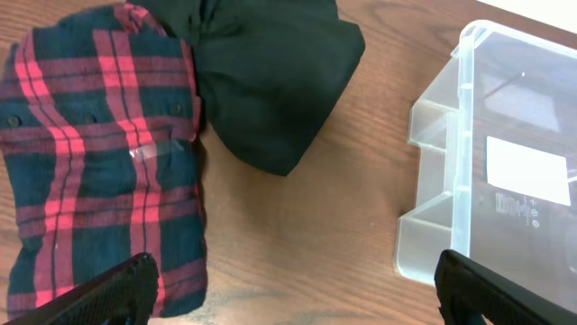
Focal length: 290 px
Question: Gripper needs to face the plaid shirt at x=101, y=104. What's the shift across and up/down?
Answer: left: 17.3 cm, up: 0.4 cm

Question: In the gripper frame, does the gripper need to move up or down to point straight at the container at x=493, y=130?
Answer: down

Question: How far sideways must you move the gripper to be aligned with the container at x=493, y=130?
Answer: right: 29.2 cm

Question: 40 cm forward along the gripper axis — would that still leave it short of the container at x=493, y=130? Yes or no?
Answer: no

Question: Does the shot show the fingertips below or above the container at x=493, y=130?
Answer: below

